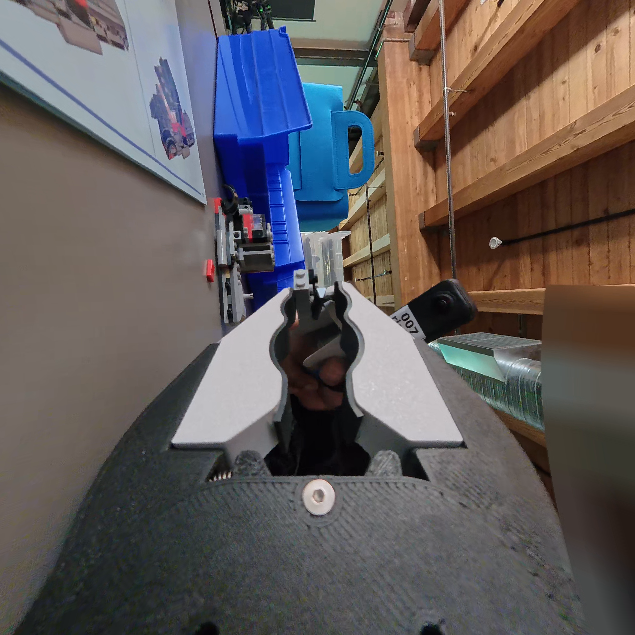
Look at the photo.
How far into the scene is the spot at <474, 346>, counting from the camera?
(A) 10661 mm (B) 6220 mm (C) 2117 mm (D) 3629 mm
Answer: (C) 2117 mm
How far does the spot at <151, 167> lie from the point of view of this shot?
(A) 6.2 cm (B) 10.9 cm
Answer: (B) 10.9 cm
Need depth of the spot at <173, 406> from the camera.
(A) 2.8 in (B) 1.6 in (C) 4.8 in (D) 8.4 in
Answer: (A) 2.8 in
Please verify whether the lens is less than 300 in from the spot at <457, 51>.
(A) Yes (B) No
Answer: (A) Yes
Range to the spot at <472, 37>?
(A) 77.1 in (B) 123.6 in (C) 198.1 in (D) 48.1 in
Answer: (B) 123.6 in
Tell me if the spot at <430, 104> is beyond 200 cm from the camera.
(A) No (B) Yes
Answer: (B) Yes
